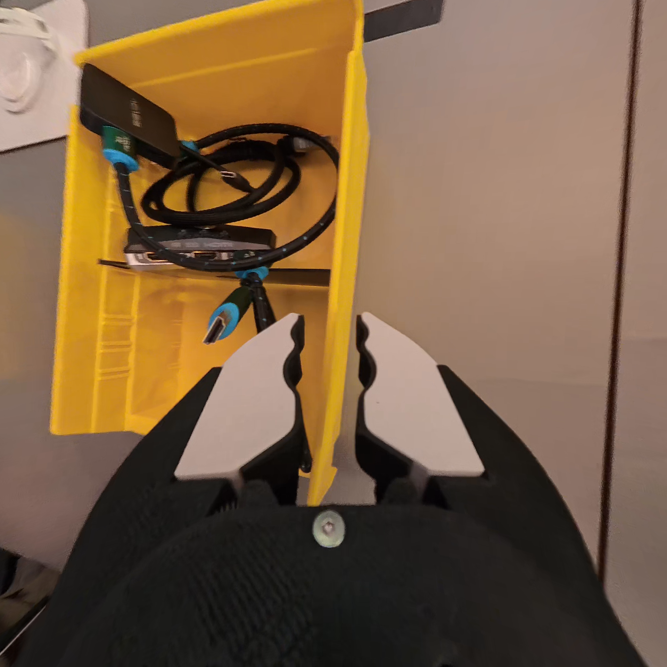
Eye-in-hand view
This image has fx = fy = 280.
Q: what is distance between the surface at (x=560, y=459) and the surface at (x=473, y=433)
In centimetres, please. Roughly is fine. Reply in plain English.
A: Just about 20 cm.
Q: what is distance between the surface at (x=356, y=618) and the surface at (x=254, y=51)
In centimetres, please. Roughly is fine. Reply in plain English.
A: Just about 27 cm.
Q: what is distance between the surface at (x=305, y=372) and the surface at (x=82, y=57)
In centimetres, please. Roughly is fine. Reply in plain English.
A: Just about 28 cm.
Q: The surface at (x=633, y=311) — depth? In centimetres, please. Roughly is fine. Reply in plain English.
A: The surface at (x=633, y=311) sits about 20 cm away.
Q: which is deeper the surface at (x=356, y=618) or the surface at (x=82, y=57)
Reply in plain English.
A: The surface at (x=82, y=57), it's more distant.
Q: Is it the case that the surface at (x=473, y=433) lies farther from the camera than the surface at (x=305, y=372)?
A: Nope.
